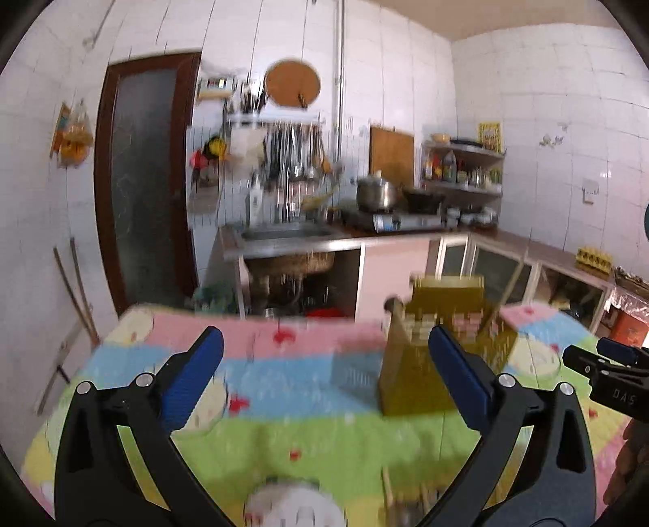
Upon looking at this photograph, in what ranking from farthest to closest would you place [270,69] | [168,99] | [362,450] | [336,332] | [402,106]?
1. [402,106]
2. [270,69]
3. [168,99]
4. [336,332]
5. [362,450]

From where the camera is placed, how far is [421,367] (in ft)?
0.76

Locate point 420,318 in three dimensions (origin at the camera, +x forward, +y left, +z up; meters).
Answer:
(0.295, -0.121, -0.076)

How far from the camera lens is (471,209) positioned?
6.318 feet

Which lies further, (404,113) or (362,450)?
(404,113)

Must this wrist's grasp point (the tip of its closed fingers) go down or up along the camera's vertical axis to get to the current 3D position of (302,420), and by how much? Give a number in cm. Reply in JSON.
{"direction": "down", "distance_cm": 16.2}

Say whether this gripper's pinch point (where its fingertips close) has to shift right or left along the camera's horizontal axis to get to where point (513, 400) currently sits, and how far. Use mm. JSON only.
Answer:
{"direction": "right", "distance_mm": 59}

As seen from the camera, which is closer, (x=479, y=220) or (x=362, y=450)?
(x=362, y=450)

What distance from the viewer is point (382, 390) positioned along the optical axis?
0.952 ft

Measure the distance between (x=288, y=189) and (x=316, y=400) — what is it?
132.7 centimetres

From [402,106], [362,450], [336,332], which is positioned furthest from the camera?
[402,106]

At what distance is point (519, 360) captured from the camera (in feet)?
1.05

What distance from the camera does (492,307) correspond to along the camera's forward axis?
28.2 centimetres

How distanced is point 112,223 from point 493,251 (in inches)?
94.15

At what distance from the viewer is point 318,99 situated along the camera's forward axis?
4.606 feet

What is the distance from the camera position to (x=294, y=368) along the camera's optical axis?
34.4cm

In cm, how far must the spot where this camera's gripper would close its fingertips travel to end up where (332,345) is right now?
28.9

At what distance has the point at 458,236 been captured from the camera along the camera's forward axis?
1474 millimetres

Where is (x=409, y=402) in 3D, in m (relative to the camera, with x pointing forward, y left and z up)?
(0.249, -0.100, -0.171)

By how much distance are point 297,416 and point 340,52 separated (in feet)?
6.44

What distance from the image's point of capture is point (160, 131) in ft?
3.56

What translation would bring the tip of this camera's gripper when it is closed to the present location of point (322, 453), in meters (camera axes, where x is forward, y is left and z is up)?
(0.082, 0.002, -0.179)

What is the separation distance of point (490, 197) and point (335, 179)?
139.5 centimetres

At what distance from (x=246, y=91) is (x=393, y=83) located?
3.823 feet

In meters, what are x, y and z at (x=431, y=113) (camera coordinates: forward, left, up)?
(1.821, -0.956, 1.294)

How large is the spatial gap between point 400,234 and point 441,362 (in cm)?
123.9

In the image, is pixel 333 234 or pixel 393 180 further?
pixel 393 180
